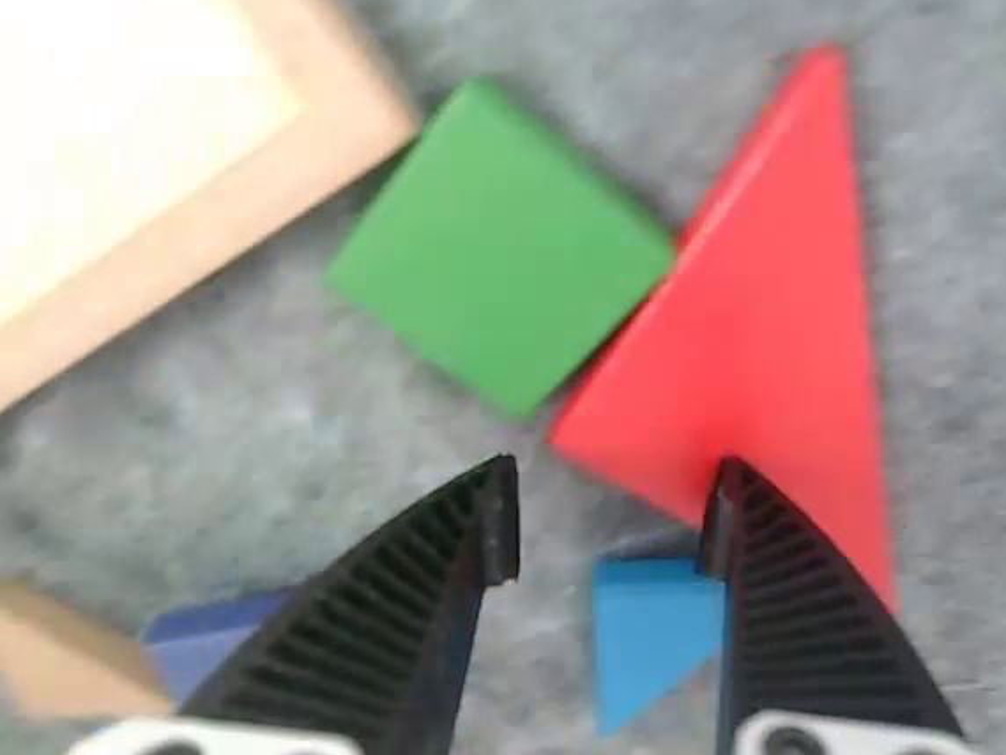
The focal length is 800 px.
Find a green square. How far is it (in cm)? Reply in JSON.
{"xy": [501, 246], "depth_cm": 10.6}
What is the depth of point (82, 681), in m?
0.153
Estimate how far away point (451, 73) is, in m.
0.105
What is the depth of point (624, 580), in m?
0.135
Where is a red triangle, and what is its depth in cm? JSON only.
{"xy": [766, 342], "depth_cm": 11.6}
